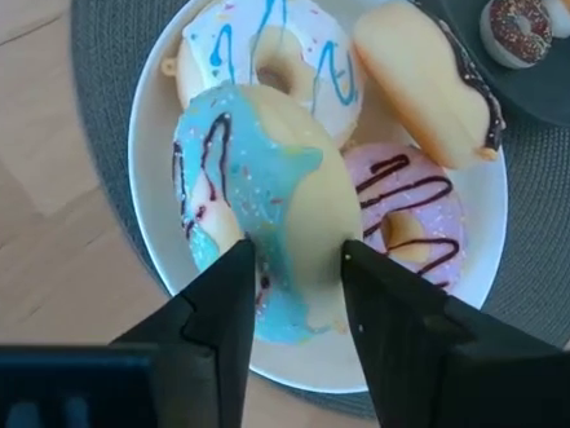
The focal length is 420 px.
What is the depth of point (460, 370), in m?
0.057
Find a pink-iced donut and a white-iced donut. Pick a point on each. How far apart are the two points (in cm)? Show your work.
Pink-iced donut: at (411, 206), depth ≈ 18.9 cm
White-iced donut: at (261, 39), depth ≈ 17.1 cm
Difference across the image ≈ 9.7 cm
Depth difference = 18.9 - 17.1 = 1.8 cm
Distance = √(difference across the image² + depth difference²) = √(9.7² + 1.8²) = 9.9 cm
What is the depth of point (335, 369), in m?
0.175
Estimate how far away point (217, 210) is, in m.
0.111
